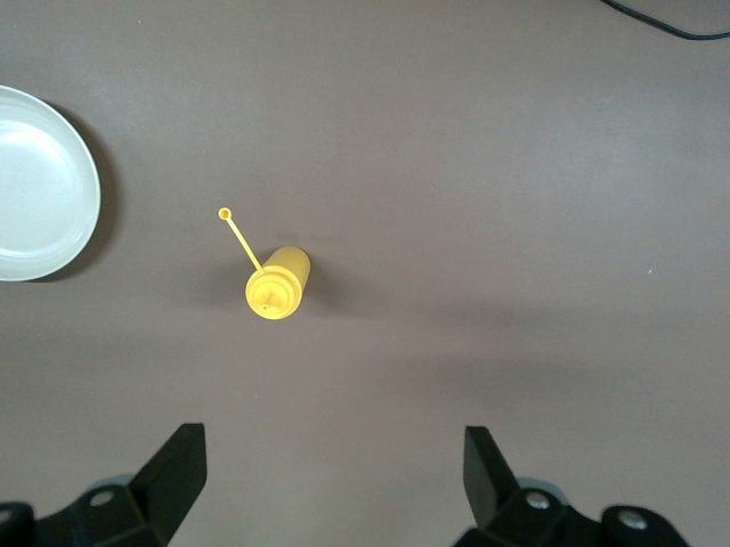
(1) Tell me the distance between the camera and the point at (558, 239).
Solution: Around 529mm.
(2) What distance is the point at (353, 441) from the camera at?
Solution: Around 559mm.
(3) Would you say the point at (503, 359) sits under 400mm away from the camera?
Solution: No.
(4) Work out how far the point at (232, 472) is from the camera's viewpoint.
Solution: Around 557mm.
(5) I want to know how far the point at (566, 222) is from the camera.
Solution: Around 526mm.
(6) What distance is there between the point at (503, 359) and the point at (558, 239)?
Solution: Around 161mm.
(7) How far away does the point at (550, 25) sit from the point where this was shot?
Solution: Around 485mm.
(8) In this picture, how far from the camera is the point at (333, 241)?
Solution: Around 512mm.
